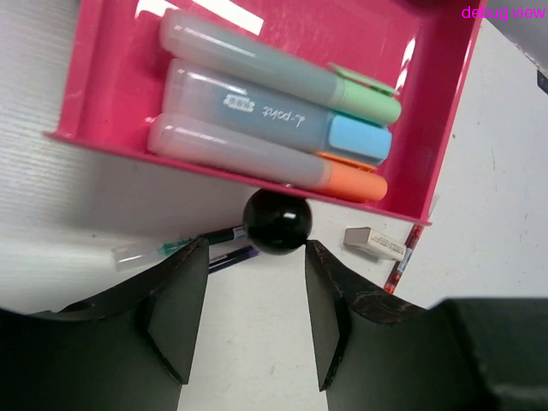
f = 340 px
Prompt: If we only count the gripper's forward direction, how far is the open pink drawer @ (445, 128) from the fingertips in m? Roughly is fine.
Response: ~0.05 m.

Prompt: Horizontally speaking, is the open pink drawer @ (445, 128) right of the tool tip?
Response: Yes.

